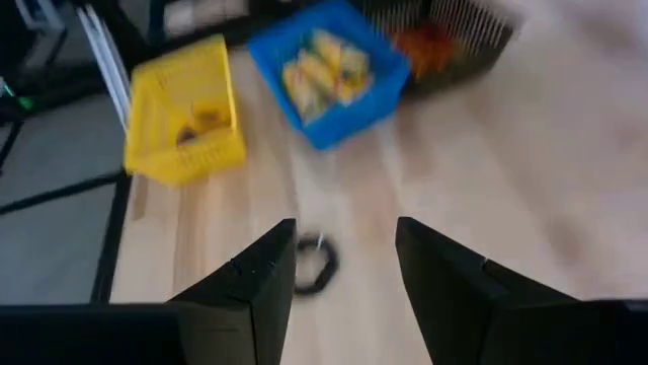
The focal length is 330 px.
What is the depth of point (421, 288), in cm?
8.7
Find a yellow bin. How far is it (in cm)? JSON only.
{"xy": [165, 158], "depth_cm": 30.2}
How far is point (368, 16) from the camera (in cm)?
39.3
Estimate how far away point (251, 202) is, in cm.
31.8
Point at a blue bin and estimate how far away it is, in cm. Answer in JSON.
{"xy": [331, 16], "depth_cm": 36.1}
